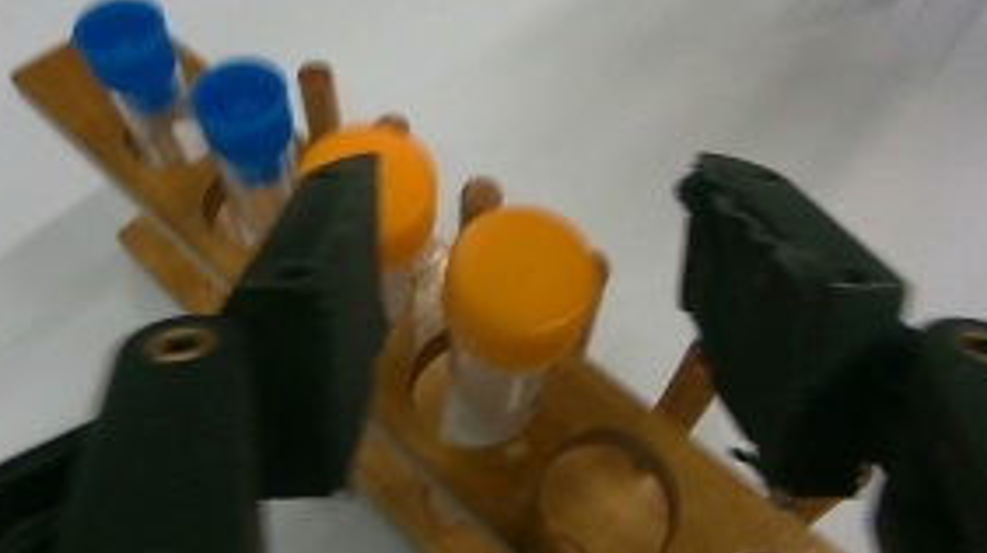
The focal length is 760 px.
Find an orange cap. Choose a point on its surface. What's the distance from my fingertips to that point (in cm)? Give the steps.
Where the fingertips would meet: pixel (529, 240), depth ~ 11.4 cm
Orange cap: pixel (519, 271), depth ~ 10.3 cm
Ahead = object depth - fingertip depth = 10.3 - 11.4 = -1.1 cm
Right of the fingertips ~ -0.2 cm
Down from the fingertips ~ 0.4 cm
Total distance = sqrt(ahead**2 + right**2 + down**2) = sqrt((-1.1)**2 + (-0.2)**2 + 0.4**2) = 1.2 cm
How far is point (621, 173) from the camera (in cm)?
27.0
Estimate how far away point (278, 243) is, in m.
0.079
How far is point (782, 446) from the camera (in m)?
0.078
